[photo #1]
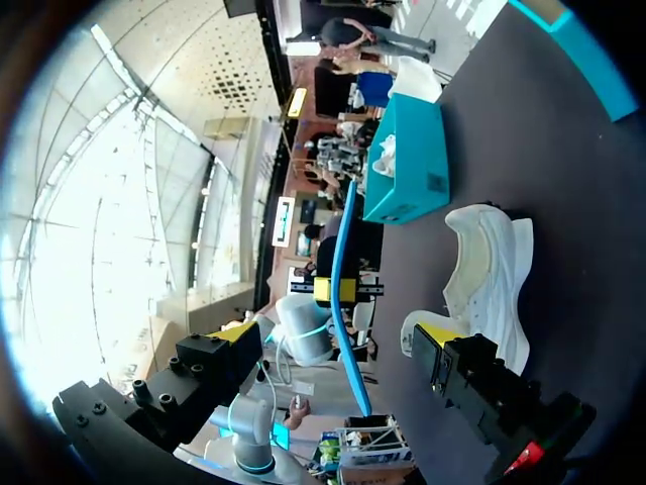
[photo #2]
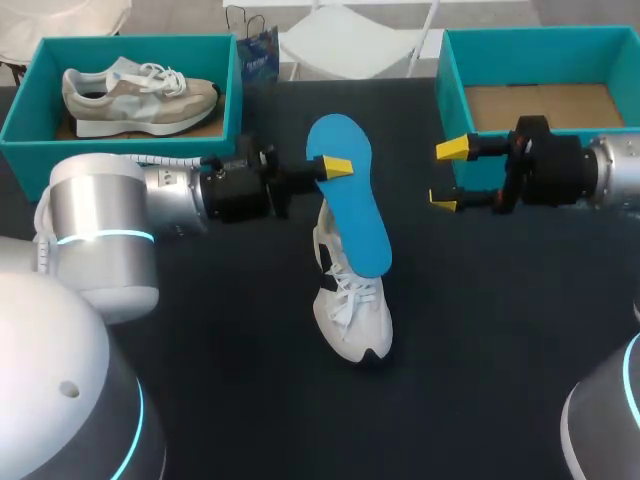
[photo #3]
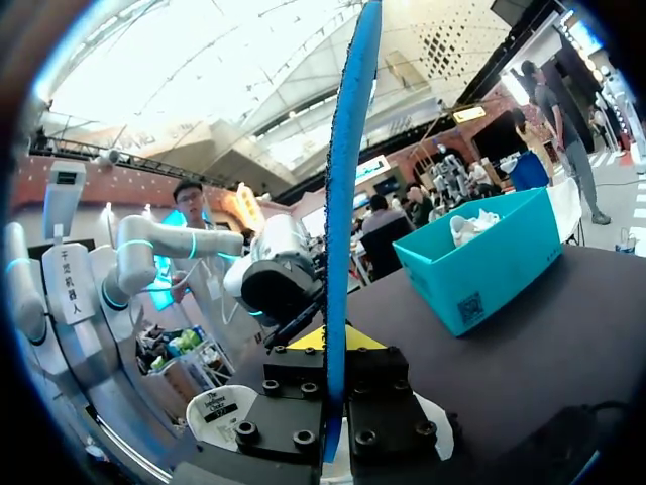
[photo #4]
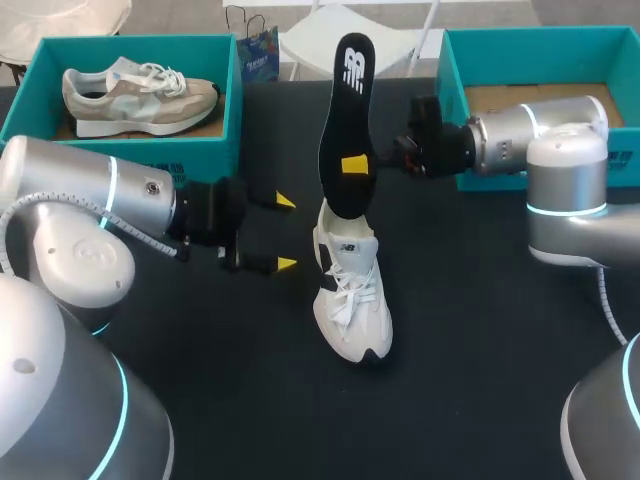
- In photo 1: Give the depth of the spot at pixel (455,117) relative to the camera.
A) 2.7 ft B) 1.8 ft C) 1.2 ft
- C)
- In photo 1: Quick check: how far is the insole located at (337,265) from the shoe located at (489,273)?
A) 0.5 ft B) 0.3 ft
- A)
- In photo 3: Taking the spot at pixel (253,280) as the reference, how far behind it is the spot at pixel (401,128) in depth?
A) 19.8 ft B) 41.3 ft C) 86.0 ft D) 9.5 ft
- A)
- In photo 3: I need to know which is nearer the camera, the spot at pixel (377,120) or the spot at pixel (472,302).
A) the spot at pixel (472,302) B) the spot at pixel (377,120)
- A)
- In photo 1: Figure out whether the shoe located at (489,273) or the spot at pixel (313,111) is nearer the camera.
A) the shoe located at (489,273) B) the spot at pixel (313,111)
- A)
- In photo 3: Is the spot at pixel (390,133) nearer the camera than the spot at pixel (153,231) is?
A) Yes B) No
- B)
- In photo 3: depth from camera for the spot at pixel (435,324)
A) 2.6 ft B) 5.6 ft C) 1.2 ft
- C)
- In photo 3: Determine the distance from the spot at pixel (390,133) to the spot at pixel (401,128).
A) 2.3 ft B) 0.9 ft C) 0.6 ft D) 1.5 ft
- D)
